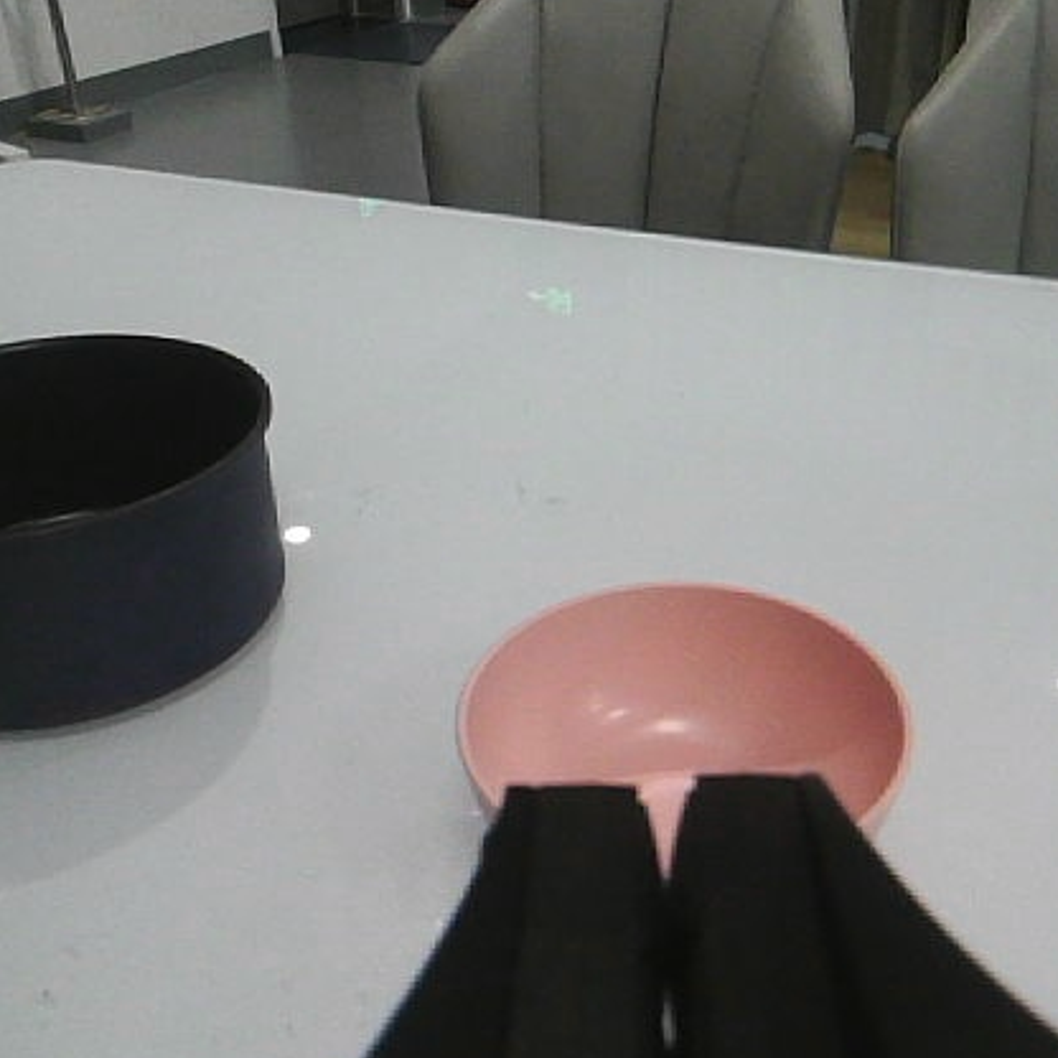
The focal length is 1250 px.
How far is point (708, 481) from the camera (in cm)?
60.9
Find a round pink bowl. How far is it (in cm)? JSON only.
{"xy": [652, 687], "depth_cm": 42.3}
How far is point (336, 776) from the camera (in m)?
0.430
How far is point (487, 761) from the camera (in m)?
0.363
